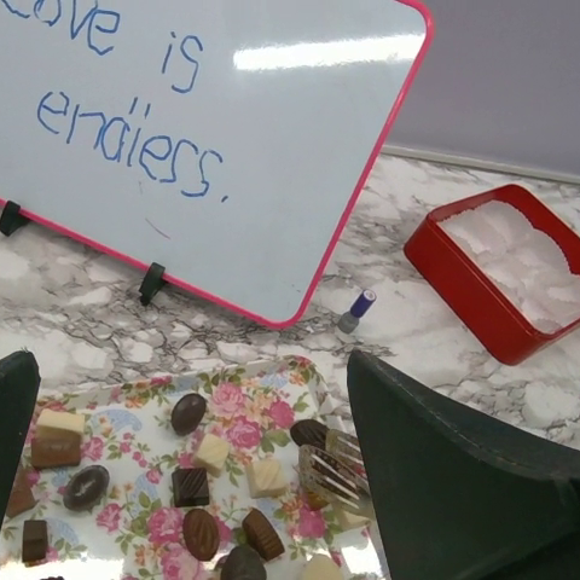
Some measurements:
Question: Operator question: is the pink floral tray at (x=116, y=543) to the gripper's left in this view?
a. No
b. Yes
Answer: b

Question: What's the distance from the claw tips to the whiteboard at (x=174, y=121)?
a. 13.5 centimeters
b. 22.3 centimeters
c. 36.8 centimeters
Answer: c

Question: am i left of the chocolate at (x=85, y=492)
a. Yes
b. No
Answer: b

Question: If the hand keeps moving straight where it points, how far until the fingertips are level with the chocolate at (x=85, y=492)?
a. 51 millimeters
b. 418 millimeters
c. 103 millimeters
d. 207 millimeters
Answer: a

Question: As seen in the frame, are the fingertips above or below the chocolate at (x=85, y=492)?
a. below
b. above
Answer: b

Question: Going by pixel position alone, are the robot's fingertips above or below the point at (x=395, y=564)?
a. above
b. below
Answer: a

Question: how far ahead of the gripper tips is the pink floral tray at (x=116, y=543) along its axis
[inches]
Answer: 0.9 inches.

